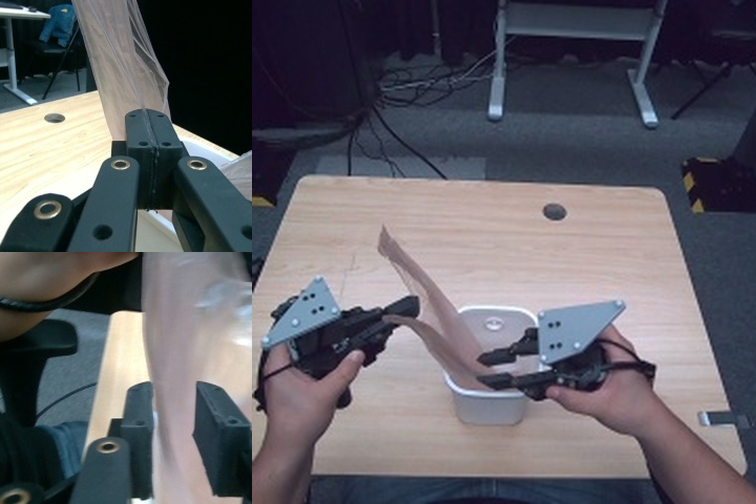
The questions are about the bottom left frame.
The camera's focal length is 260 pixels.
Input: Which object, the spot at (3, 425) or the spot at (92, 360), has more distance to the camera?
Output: The spot at (92, 360)
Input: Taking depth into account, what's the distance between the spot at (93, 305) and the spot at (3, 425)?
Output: Roughly 124 cm
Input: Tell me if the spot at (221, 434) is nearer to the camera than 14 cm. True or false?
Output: True
